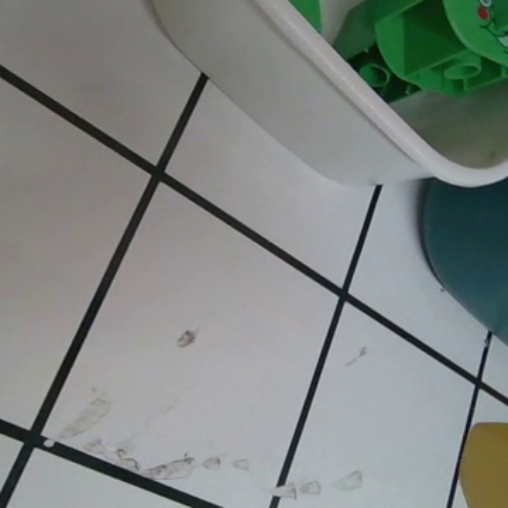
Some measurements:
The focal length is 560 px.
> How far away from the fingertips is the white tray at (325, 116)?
That's about 13.4 centimeters.
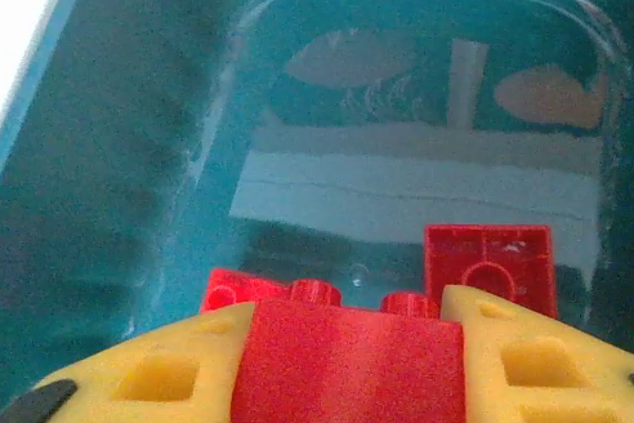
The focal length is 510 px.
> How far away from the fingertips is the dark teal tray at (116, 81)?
That's about 9.7 centimeters.
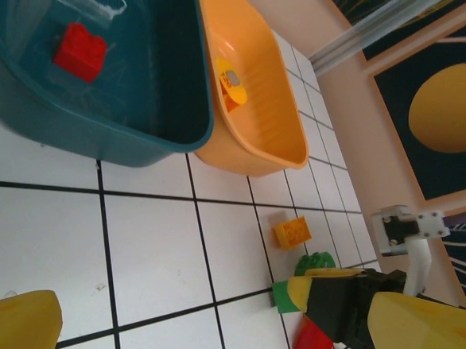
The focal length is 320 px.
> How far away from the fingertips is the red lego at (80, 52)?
That's about 23.1 centimeters.
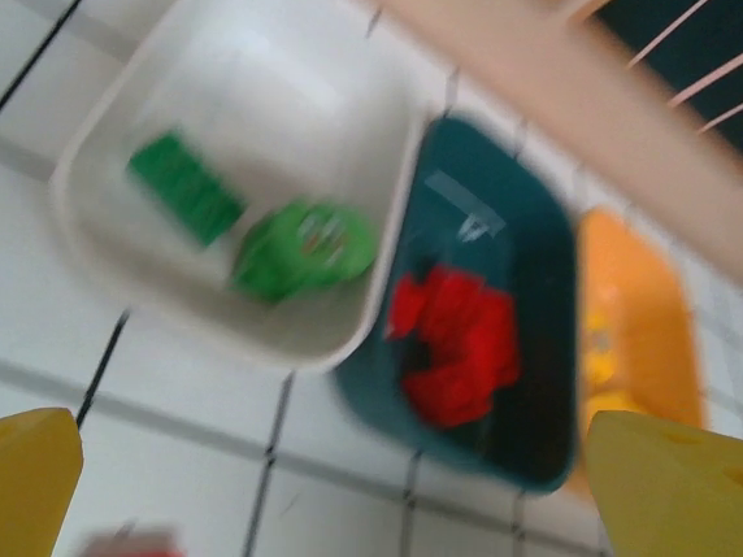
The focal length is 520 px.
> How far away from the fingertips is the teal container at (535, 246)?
That's about 38.1 centimeters.
